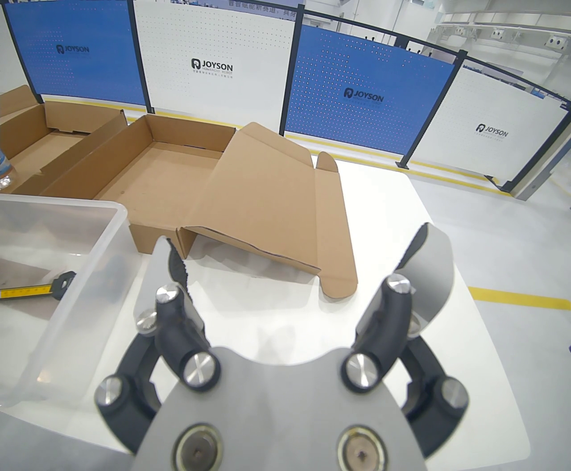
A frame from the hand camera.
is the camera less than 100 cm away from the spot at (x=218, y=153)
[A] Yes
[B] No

A

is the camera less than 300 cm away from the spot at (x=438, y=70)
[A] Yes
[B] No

A

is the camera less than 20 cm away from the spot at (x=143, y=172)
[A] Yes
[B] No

B

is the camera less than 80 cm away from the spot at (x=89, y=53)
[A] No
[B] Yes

A

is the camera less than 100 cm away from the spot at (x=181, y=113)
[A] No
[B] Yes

A

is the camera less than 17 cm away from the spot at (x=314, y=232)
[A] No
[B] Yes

A

